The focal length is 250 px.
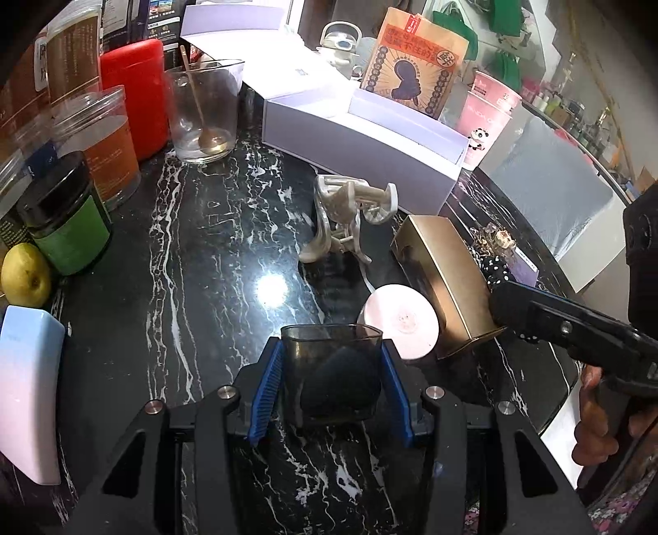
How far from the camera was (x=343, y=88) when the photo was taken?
326mm

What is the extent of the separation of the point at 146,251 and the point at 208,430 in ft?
0.517

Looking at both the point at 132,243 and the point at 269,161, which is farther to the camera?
the point at 269,161

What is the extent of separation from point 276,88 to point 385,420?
34.7 centimetres

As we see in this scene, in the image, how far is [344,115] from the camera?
0.377m

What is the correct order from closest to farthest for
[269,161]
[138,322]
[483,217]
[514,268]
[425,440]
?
[425,440] → [138,322] → [514,268] → [269,161] → [483,217]

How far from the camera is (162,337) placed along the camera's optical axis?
126 mm

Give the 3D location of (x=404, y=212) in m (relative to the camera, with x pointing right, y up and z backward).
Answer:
(0.076, 0.066, -0.238)

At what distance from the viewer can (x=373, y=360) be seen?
0.098m

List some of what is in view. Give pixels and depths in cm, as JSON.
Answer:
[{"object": "dark cup", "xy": [331, 362], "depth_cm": 9.0}, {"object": "black table", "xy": [197, 255], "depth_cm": 16.4}]

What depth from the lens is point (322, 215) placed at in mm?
158

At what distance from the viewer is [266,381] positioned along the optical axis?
3.33 inches

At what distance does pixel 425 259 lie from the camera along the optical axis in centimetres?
15.9

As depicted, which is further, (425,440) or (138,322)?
(138,322)

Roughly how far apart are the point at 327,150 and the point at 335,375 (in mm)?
224

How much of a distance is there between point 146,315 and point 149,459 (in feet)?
0.379

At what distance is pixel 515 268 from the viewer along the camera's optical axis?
0.686ft

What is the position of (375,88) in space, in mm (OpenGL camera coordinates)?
(84, 334, -347)
